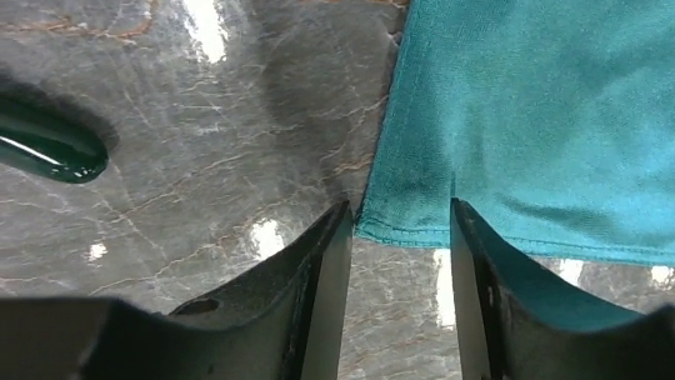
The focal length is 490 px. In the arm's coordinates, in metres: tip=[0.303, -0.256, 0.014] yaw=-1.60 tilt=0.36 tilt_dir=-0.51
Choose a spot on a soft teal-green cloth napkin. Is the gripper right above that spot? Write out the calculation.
Soft teal-green cloth napkin: at (595, 83)
Spot straight below the gripper: (396, 205)
Offset right in the picture ≈ 0.058 m
Offset up in the picture ≈ 0.037 m
Picture right, in the arm's axes = (cos(yaw), sin(yaw)) = (cos(-1.60), sin(-1.60)) = (-0.029, -1.000)
Picture up, in the arm's axes = (-sin(yaw), cos(yaw)) = (1.000, -0.029)
Move = offset right × picture right + offset up × picture up = 0.058 × (-0.029, -1.000) + 0.037 × (1.000, -0.029) = (0.035, -0.059) m
Goal = tip + move = (0.303, -0.256) + (0.035, -0.059) = (0.338, -0.315) m
Length of the move = √(0.035² + (-0.059)²) = 0.069 m
Lined up (within 0.02 m)? 0.069 ≥ 0.02, so no
